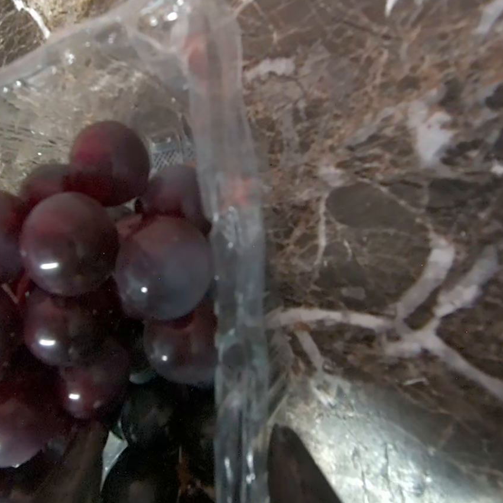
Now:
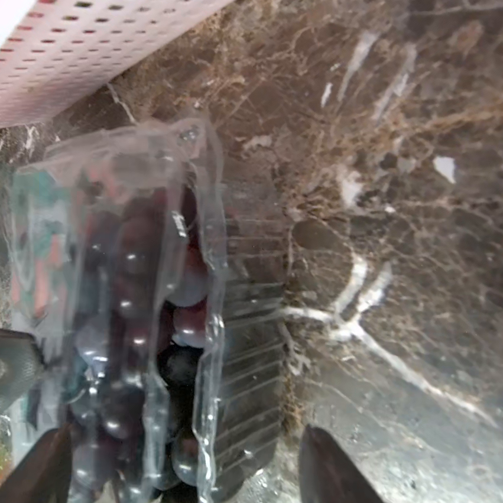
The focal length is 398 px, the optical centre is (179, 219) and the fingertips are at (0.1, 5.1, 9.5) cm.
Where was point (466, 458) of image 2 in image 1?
out of view
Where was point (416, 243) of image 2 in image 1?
out of view
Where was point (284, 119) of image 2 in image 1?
[317, 32]
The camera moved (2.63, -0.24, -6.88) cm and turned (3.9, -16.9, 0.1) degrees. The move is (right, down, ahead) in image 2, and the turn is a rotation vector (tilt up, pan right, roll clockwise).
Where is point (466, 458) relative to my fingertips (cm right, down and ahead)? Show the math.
Same point in image 1: out of view, so can't triangulate
Depth ~ 12.0 cm
Right of the camera ~ 8.7 cm
Down from the camera ~ 6.7 cm
From the fingertips = (right, down, depth) - fingertips = (8.7, 6.7, 12.0) - (0.1, 5.1, 9.5) = (8.6, 1.6, 2.5) cm
Would closing now pinch that exact spot? no
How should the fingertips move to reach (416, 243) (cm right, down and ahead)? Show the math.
Same point in image 1: out of view, so can't triangulate
Depth ~ 13.0 cm
Right of the camera = (x - centre x) * depth / focal length = (416 - 179) * 13.0 / 398 = 7.7 cm
Down from the camera = (y - centre y) * depth / focal length = (243 - 219) * 13.0 / 398 = 0.8 cm
From the fingertips = (right, down, depth) - fingertips = (7.7, 0.8, 13.0) - (0.1, 5.1, 9.5) = (7.6, -4.3, 3.5) cm
Would closing now pinch that exact spot? no
